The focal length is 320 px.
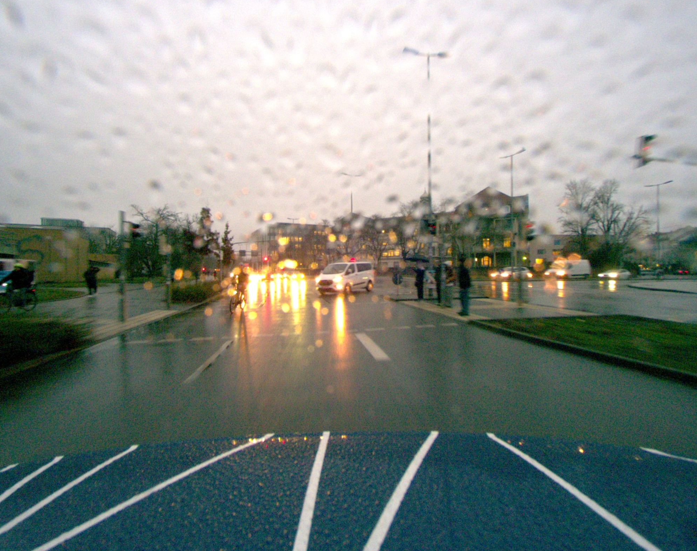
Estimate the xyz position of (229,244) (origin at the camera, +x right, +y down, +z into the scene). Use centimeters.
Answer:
(-1206, -310, 3126)

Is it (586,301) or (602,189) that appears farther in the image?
(602,189)

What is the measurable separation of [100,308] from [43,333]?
862 cm

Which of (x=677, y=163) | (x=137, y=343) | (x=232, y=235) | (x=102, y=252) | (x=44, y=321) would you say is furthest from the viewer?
(x=102, y=252)

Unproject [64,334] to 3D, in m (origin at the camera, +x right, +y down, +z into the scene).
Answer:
(-5.99, 1.23, 6.32)

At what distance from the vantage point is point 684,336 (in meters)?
6.95

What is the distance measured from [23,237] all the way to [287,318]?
3684 centimetres

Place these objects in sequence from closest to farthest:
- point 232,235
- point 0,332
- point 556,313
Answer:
1. point 0,332
2. point 556,313
3. point 232,235

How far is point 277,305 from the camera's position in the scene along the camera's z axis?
610 inches

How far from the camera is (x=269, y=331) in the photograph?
8.92m

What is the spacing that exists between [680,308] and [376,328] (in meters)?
11.1

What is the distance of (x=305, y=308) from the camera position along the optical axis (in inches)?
541

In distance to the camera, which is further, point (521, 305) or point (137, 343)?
point (521, 305)

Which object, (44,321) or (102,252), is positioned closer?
(44,321)

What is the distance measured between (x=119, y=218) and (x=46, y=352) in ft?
17.1

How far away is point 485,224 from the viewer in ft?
231

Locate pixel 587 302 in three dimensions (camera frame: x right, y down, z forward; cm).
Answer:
(967, 111, 1386)

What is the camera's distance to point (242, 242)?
40.4m

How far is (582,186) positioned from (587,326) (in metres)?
86.1

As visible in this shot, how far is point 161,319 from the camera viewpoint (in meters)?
11.1

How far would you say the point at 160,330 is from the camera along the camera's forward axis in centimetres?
918

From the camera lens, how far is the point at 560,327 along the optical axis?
831 centimetres

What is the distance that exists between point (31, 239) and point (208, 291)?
28.7 meters
